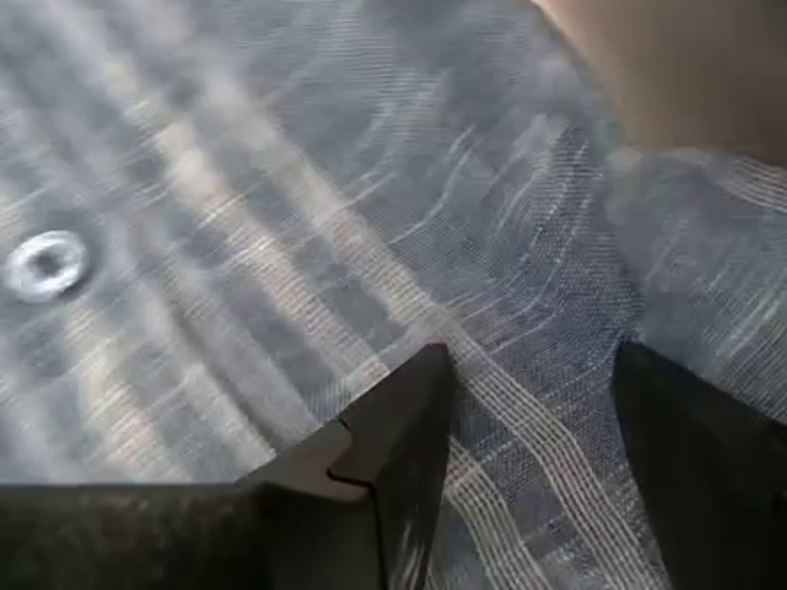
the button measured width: 0.02 meters
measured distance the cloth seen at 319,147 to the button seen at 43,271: 0.07 meters
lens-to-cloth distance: 0.13 meters
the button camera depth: 0.13 meters
